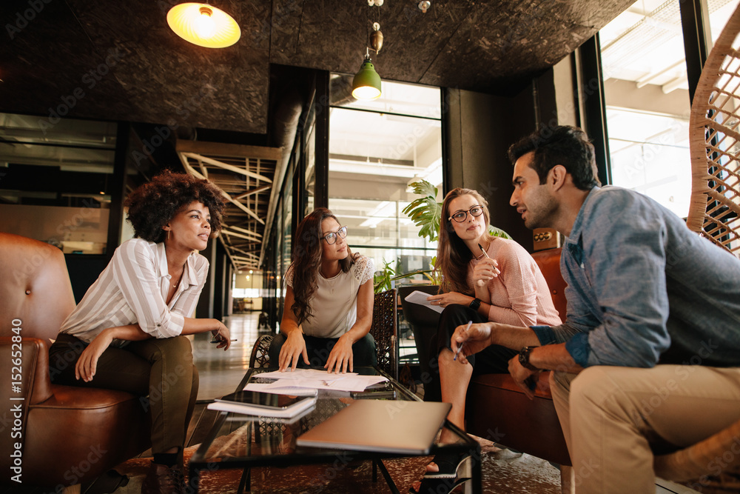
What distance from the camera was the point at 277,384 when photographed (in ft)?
4.24

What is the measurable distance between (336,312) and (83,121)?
15.2 feet

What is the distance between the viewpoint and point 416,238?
4.16 m

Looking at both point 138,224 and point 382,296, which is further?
point 382,296

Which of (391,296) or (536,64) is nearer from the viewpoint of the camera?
(391,296)

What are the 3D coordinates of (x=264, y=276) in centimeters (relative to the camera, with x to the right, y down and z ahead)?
(-506, 142, 1912)

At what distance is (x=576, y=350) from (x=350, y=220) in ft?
10.3

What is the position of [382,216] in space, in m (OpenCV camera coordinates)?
(0.13, -0.32, 4.20)

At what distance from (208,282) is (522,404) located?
38.1 feet

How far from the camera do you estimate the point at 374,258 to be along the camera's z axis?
13.3 ft

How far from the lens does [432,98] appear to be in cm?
425

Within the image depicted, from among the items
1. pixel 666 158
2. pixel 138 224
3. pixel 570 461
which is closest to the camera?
pixel 570 461

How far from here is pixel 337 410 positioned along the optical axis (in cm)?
105

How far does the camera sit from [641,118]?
294cm

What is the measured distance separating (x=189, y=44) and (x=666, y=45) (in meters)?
3.56

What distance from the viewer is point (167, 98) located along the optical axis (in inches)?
164

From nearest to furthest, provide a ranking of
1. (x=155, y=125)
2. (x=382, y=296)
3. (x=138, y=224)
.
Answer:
(x=138, y=224) → (x=382, y=296) → (x=155, y=125)

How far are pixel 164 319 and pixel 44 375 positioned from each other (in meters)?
0.41

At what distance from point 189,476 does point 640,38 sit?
150 inches

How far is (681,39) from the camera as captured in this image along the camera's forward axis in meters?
2.62

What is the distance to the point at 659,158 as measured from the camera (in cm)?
278

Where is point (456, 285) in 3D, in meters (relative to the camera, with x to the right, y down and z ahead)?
(0.44, 0.20, 2.03)
